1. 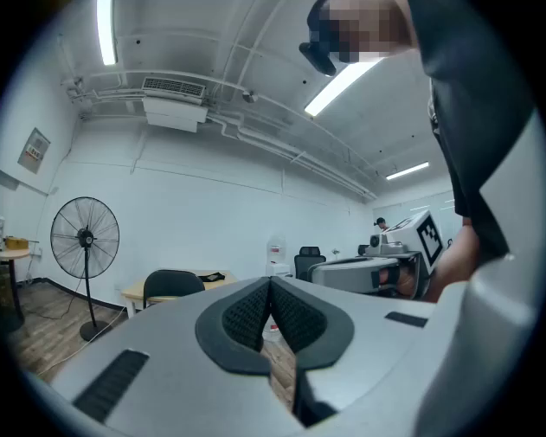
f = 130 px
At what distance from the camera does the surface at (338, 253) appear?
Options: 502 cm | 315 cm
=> 315 cm
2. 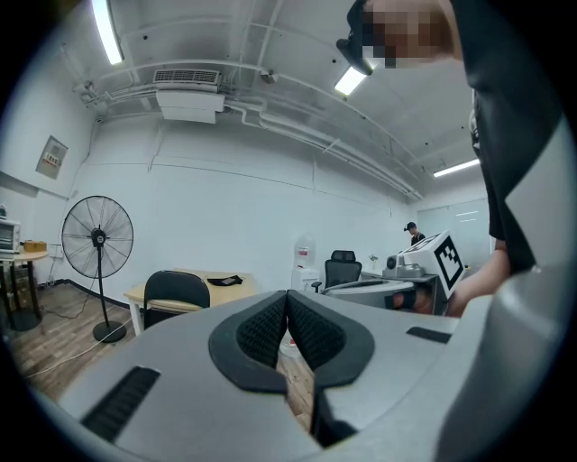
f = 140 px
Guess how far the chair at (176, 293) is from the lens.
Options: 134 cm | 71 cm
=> 71 cm
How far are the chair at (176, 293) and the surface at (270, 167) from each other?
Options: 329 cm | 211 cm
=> 211 cm
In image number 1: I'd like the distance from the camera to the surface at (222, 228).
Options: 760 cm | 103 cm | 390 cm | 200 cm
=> 200 cm
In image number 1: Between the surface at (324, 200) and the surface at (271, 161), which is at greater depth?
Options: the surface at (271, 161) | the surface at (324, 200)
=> the surface at (324, 200)
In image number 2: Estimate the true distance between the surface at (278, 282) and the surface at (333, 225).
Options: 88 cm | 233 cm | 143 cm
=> 143 cm
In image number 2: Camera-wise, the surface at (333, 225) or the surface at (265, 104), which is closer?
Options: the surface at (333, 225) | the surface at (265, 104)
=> the surface at (265, 104)
